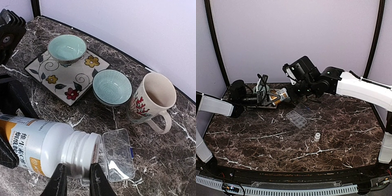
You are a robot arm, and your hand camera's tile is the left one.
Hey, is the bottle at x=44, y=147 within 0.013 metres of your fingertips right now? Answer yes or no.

no

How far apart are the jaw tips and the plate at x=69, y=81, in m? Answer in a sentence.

The plate at x=69, y=81 lies roughly 0.342 metres from the fingertips.

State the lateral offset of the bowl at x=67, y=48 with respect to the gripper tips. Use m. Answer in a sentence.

The left-right offset of the bowl at x=67, y=48 with respect to the end effector is 0.035 metres left.

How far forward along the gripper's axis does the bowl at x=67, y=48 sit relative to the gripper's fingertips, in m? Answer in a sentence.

The remaining forward travel before the fingers are even with the bowl at x=67, y=48 is 0.401 metres.

